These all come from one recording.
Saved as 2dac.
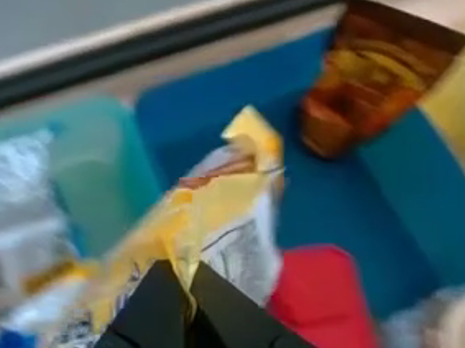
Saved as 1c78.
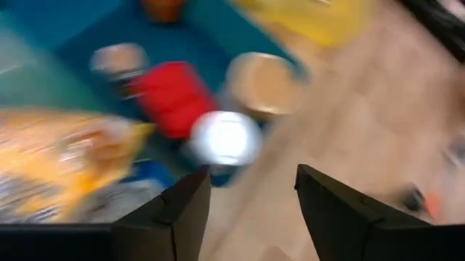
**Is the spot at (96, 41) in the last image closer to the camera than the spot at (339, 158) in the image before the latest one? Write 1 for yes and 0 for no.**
1

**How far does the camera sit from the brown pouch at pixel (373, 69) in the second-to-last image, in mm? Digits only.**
366

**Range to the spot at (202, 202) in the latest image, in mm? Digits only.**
86

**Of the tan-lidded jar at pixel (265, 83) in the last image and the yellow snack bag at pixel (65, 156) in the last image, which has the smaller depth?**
yellow snack bag

